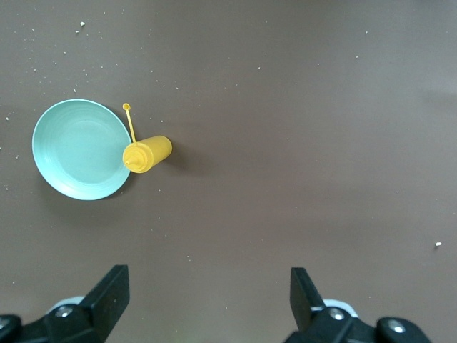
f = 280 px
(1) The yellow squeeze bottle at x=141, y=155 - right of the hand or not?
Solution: No.
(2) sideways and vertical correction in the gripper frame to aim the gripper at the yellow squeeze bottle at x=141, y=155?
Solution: Left by 4.6 inches; up by 2.2 inches.
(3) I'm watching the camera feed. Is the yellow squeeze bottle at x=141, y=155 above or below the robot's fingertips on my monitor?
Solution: Above.
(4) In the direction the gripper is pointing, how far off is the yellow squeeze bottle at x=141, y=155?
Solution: 9.9 inches.
